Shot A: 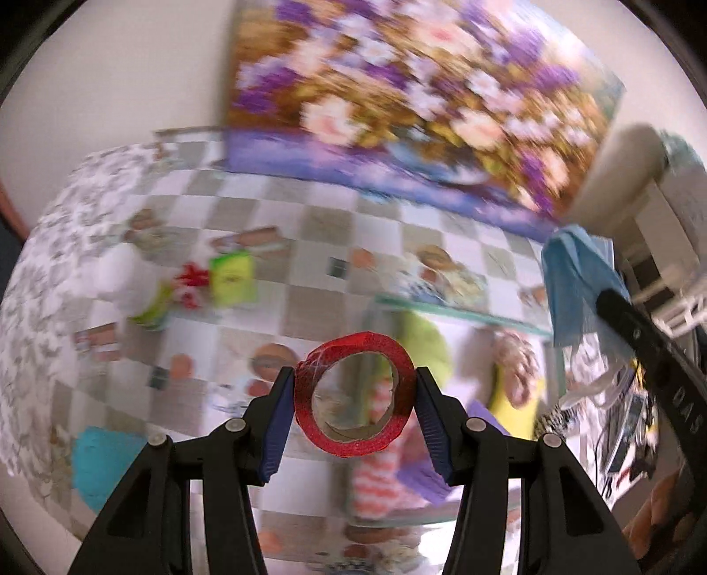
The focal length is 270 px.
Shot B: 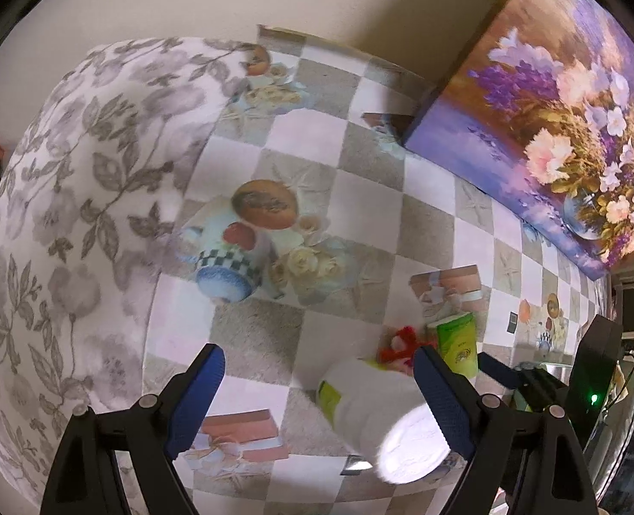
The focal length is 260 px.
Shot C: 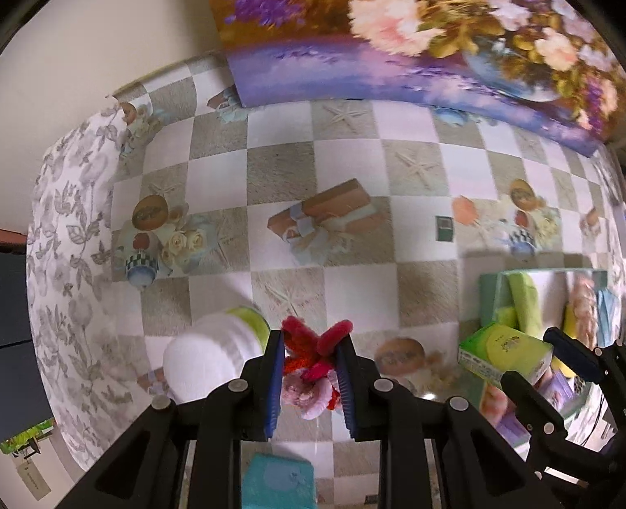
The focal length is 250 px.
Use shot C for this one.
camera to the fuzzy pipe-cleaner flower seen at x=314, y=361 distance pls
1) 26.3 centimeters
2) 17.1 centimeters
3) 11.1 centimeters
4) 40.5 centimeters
3) 11.1 centimeters

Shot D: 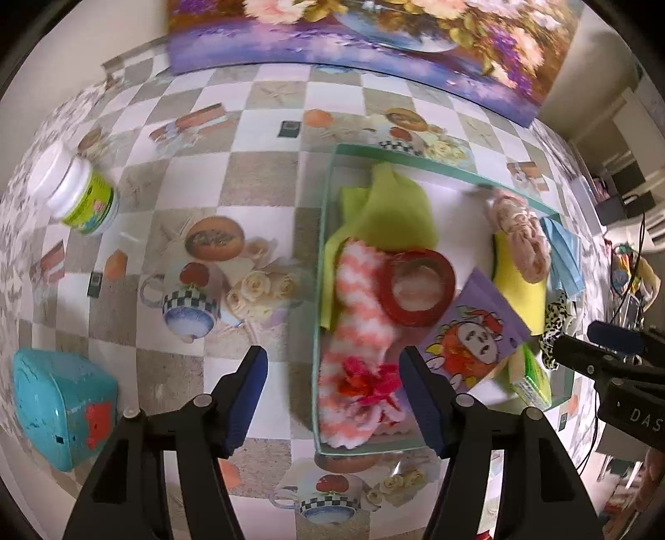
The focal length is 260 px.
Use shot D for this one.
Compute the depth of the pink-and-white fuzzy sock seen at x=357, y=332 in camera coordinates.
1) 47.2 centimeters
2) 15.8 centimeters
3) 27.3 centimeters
2) 15.8 centimeters

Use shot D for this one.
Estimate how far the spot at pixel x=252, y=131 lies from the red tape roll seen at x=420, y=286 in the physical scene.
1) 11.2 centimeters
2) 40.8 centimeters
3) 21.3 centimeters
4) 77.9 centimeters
3) 21.3 centimeters

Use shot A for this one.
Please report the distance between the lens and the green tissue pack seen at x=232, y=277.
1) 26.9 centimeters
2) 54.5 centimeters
1) 26.9 centimeters

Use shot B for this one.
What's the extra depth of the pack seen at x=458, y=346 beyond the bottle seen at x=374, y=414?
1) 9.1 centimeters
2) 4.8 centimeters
1) 9.1 centimeters

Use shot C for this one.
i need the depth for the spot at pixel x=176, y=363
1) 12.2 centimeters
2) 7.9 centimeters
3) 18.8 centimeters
1) 12.2 centimeters

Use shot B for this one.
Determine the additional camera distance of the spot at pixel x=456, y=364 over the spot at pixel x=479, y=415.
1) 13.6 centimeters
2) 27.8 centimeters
1) 13.6 centimeters

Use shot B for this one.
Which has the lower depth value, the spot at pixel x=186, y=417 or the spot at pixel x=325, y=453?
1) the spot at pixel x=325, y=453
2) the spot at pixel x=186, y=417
2) the spot at pixel x=186, y=417

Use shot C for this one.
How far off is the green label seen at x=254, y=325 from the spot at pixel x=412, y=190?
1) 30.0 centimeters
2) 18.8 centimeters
2) 18.8 centimeters

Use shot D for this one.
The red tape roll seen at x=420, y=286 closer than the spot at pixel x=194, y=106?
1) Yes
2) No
1) Yes

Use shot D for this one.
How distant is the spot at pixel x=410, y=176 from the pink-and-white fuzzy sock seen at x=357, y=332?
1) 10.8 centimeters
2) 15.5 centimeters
2) 15.5 centimeters

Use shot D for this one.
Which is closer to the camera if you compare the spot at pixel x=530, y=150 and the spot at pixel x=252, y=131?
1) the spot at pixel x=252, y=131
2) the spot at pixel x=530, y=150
1) the spot at pixel x=252, y=131

